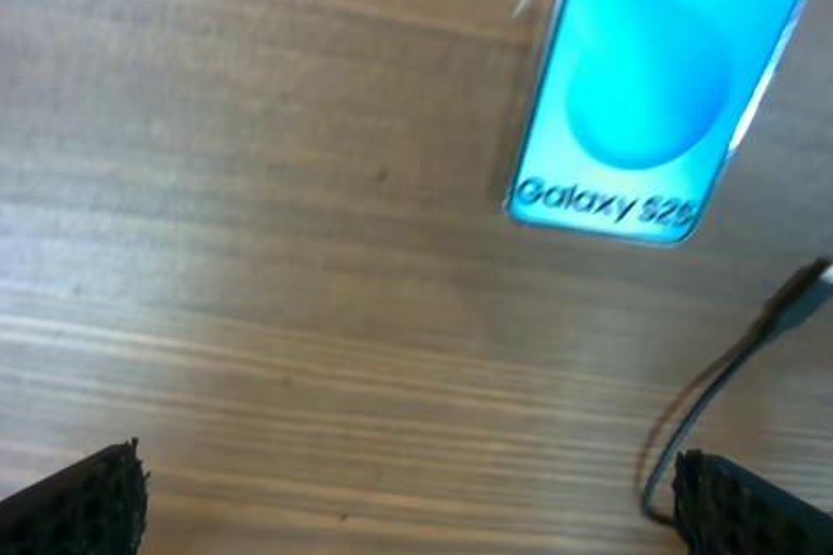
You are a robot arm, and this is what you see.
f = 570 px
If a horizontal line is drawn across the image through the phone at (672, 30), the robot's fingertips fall below it.
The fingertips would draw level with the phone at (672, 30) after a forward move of 11.2 cm.
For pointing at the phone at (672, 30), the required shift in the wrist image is up.
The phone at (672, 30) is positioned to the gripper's right.
